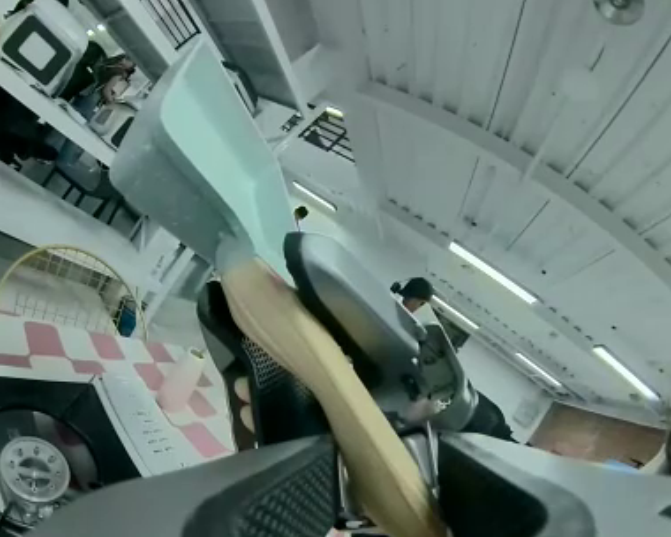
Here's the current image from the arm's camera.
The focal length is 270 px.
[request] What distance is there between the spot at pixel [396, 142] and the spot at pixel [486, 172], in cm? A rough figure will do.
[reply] 108
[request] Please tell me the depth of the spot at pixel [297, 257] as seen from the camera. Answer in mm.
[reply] 110
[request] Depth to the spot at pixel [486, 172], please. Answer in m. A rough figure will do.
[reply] 2.19
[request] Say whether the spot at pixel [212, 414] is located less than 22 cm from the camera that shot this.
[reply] No
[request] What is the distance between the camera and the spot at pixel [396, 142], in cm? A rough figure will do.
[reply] 283
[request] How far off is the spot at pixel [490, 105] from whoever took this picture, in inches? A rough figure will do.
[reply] 65
